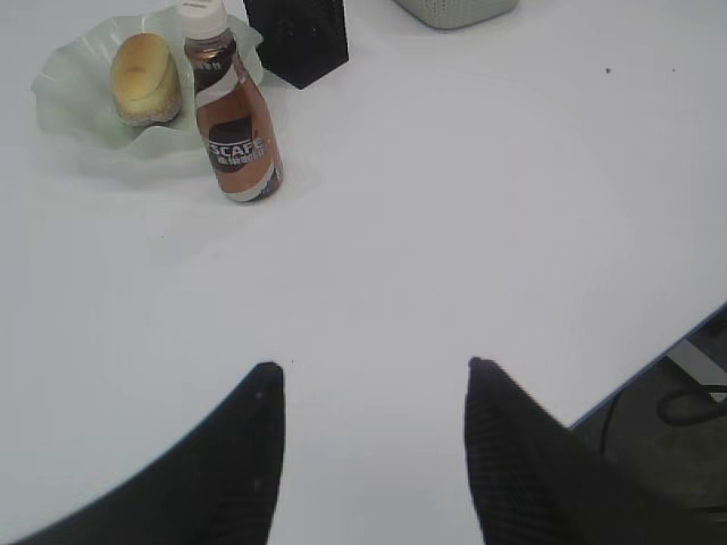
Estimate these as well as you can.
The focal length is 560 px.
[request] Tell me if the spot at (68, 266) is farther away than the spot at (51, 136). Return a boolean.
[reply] False
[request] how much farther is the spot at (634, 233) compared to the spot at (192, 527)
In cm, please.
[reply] Roughly 37.7 centimetres farther from the camera.
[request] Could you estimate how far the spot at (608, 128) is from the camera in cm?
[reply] That's 51.6 centimetres.
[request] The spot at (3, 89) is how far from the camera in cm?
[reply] Roughly 61.7 centimetres from the viewpoint.
